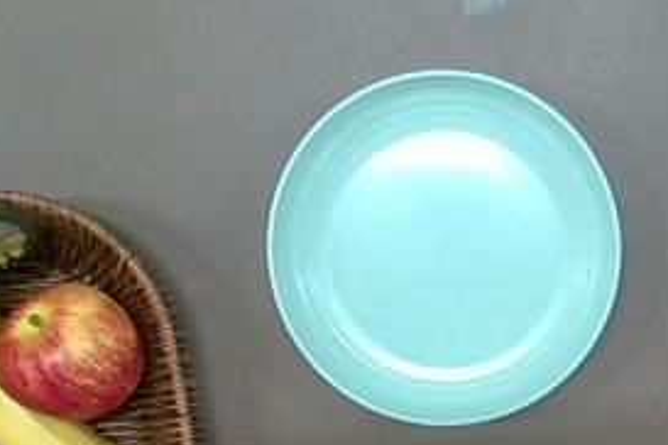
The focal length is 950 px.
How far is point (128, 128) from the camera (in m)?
0.553
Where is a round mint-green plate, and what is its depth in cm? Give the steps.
Position in the image: (441, 238)
Endpoints: (267, 248), (620, 248)
Size in pixels = 620 - 267 = 353 px
True size ~ 19.8 cm
Distance from the camera = focal length * true size / size in pixels = 950 * 19.8 / 353 = 53.3 cm
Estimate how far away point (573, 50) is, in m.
0.535
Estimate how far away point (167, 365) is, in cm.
54.3
